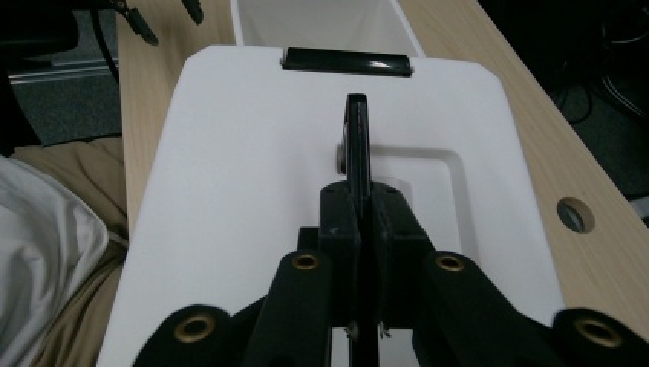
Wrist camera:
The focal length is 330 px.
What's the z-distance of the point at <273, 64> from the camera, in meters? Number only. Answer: 0.176
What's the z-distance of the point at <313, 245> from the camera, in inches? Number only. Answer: 3.3
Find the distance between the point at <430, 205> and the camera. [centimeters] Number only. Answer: 15.5
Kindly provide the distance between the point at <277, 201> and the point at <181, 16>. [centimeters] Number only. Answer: 50.1
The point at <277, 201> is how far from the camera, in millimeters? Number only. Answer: 138
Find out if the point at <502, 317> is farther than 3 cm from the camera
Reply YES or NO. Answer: YES
